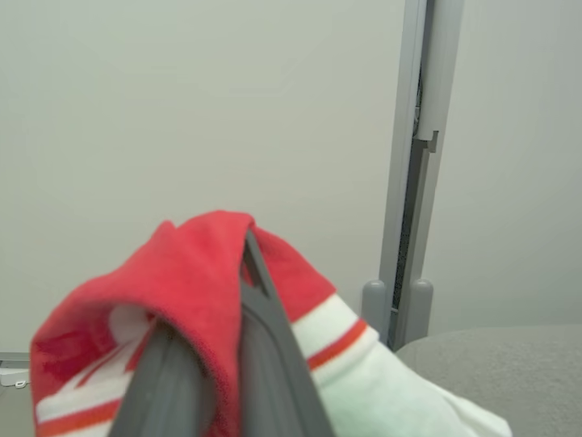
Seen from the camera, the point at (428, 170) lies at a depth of 66.2 cm.
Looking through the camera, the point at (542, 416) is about 32.2 cm away.
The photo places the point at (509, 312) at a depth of 77.9 cm.
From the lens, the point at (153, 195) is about 63.2 cm away.
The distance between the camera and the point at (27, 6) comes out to 51.0 cm.
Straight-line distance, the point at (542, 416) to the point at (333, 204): 40.5 cm.
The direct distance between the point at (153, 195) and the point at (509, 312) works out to 67.1 cm.
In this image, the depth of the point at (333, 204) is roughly 66.8 cm.
